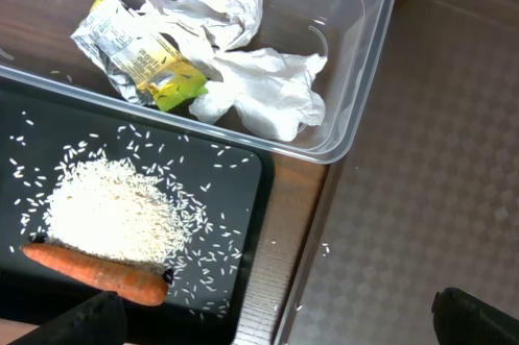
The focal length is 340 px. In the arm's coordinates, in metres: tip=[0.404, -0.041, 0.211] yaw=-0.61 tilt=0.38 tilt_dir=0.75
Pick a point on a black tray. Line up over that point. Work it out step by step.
Black tray: at (22, 293)
Spot straight below the gripper: (257, 205)
Offset right in the image ≈ -0.213 m
Offset up in the image ≈ -0.081 m
Image right, in the arm's axes = (cos(yaw), sin(yaw)) = (cos(-0.61), sin(-0.61)) = (0.820, -0.573)
Image up, in the arm's axes = (-sin(yaw), cos(yaw)) = (0.573, 0.820)
Move = offset right · image right + offset up · image up = -0.213 · (0.820, -0.573) + (-0.081) · (0.573, 0.820) = (-0.221, 0.056) m
Target = tip + move = (0.404, -0.041) + (-0.221, 0.056) = (0.183, 0.015) m
Distance to move = √((-0.221)² + 0.056²) = 0.228 m
Lined up before moving (within 0.02 m)? 0.228 ≥ 0.02, so no
